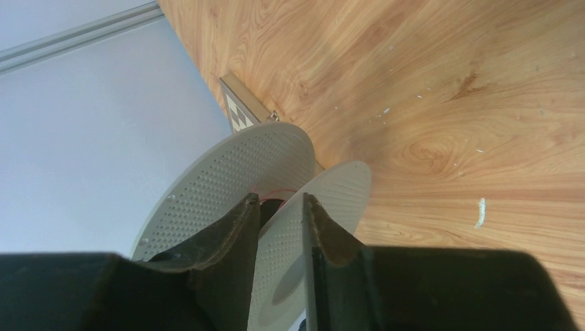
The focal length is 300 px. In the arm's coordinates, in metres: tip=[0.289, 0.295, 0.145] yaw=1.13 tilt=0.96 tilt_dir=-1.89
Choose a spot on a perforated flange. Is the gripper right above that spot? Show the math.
Perforated flange: at (263, 158)
Spot straight below the gripper: (448, 92)
Offset right in the image ≈ -0.052 m
Offset up in the image ≈ -0.041 m
Image right, in the arm's axes = (cos(yaw), sin(yaw)) = (cos(1.13), sin(1.13)) = (0.427, 0.904)
Image up, in the arm's axes = (-sin(yaw), cos(yaw)) = (-0.904, 0.427)
Move = offset right × image right + offset up × image up = -0.052 × (0.427, 0.904) + (-0.041) × (-0.904, 0.427) = (0.015, -0.065) m
Goal = tip + move = (0.289, 0.295) + (0.015, -0.065) = (0.304, 0.230) m
Distance to move = √(0.015² + (-0.065)²) = 0.067 m
Lined up (within 0.02 m)? 0.067 ≥ 0.02, so no
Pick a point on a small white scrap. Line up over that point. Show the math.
Small white scrap: at (482, 200)
Spot straight below the gripper: (448, 92)
Offset right in the image ≈ 0.059 m
Offset up in the image ≈ -0.059 m
Image right, in the arm's axes = (cos(yaw), sin(yaw)) = (cos(1.13), sin(1.13)) = (0.427, 0.904)
Image up, in the arm's axes = (-sin(yaw), cos(yaw)) = (-0.904, 0.427)
Move = offset right × image right + offset up × image up = 0.059 × (0.427, 0.904) + (-0.059) × (-0.904, 0.427) = (0.079, 0.028) m
Goal = tip + move = (0.289, 0.295) + (0.079, 0.028) = (0.368, 0.323) m
Distance to move = √(0.079² + 0.028²) = 0.084 m
Lined up already (within 0.02 m)? 0.084 ≥ 0.02, so no
